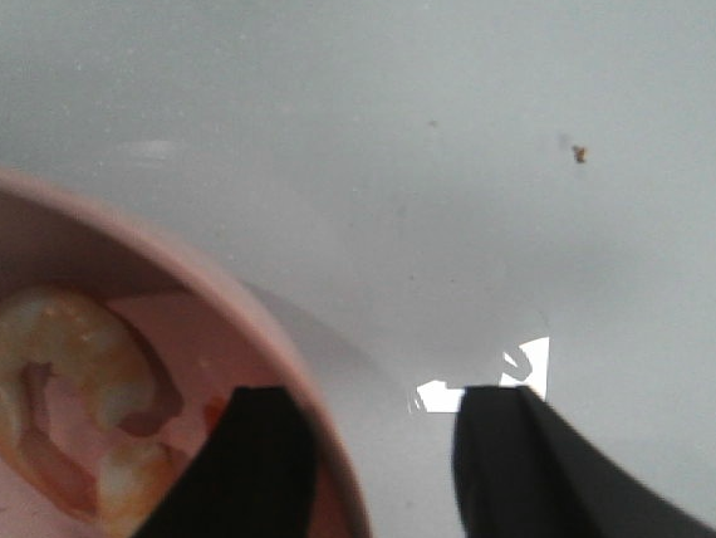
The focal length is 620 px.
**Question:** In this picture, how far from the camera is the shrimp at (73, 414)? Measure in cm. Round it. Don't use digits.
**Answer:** fourteen centimetres

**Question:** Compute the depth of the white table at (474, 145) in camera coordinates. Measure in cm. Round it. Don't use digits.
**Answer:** fourteen centimetres

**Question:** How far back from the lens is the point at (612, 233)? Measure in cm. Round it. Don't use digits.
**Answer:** fourteen centimetres

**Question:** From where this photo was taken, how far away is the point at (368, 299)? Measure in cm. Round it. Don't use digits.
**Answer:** fifteen centimetres

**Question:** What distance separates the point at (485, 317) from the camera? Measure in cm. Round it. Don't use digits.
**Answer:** fifteen centimetres

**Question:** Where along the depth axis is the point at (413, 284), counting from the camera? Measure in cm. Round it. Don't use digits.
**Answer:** fifteen centimetres

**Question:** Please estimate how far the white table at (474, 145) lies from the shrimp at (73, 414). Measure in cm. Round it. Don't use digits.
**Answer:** eleven centimetres

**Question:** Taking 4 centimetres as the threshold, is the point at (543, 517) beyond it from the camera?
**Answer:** yep

